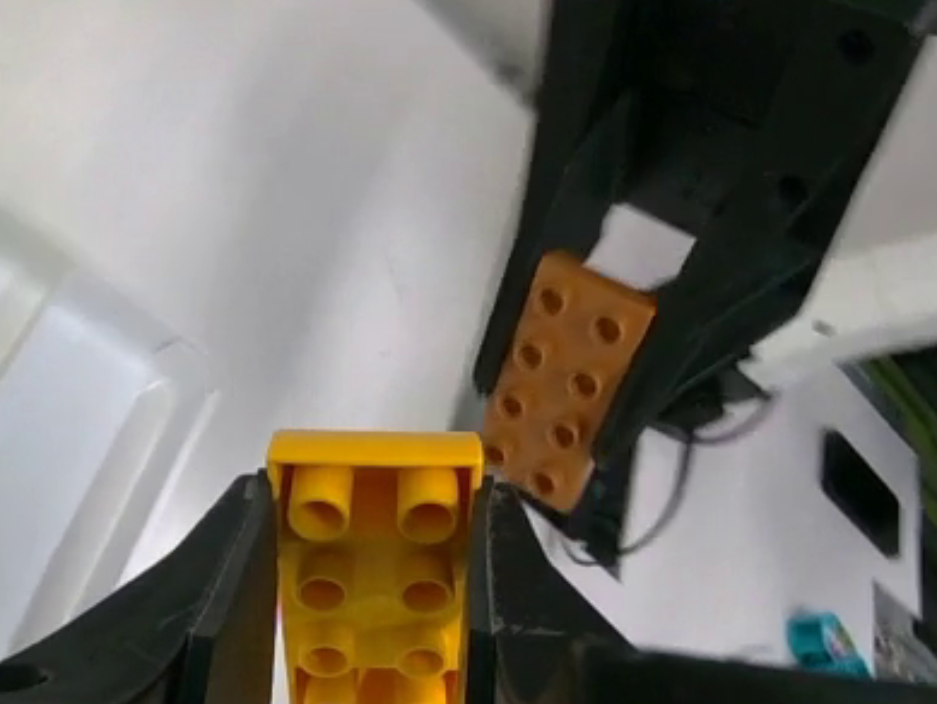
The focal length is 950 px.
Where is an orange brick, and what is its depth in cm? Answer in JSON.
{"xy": [562, 377], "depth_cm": 23.9}
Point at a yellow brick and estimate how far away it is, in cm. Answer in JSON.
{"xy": [369, 613], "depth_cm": 9.3}
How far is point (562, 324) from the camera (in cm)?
23.5
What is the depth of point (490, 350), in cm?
25.2
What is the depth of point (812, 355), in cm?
53.3
